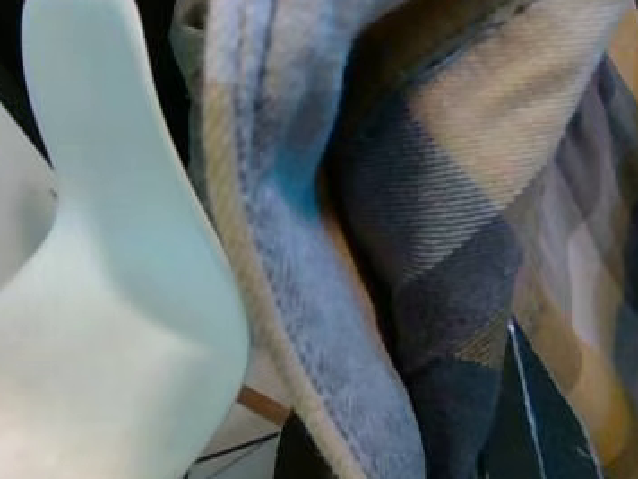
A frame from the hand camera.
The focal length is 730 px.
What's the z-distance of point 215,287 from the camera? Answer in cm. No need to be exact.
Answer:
85
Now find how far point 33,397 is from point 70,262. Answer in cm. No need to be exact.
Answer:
18
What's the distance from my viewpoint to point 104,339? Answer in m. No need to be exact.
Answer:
0.96
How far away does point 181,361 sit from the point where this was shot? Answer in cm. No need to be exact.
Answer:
90
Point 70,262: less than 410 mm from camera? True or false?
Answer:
false
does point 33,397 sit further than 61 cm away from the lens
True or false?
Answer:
true
